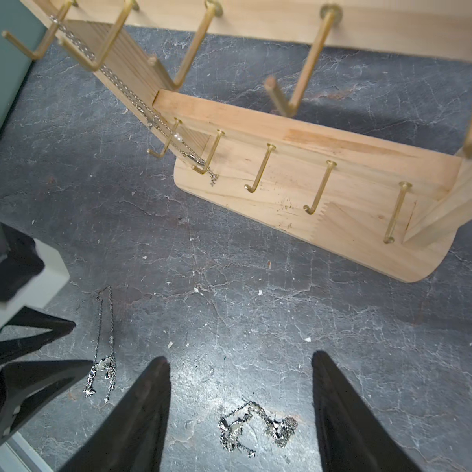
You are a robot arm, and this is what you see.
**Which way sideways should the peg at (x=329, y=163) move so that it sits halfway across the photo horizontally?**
Left

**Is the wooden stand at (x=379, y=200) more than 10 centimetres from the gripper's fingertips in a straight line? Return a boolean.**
True

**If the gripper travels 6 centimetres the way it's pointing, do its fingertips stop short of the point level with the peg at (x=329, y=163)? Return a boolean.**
True

